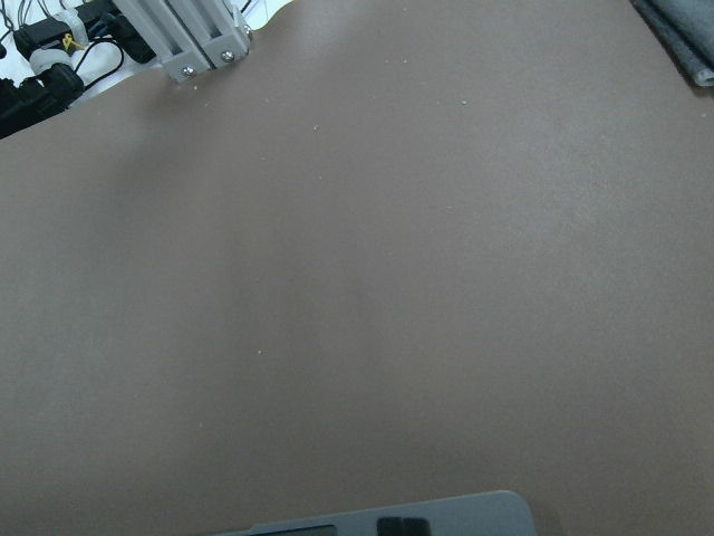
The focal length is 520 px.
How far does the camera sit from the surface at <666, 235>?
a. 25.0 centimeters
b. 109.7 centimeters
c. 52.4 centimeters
a. 25.0 centimeters

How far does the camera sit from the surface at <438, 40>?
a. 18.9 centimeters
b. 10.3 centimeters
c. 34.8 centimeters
c. 34.8 centimeters

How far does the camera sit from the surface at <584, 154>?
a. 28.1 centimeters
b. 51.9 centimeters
a. 28.1 centimeters

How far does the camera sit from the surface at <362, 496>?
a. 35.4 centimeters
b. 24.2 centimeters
b. 24.2 centimeters

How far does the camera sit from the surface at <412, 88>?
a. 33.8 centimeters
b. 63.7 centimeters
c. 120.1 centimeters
a. 33.8 centimeters

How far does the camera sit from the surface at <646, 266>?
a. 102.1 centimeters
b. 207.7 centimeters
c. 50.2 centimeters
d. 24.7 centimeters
d. 24.7 centimeters

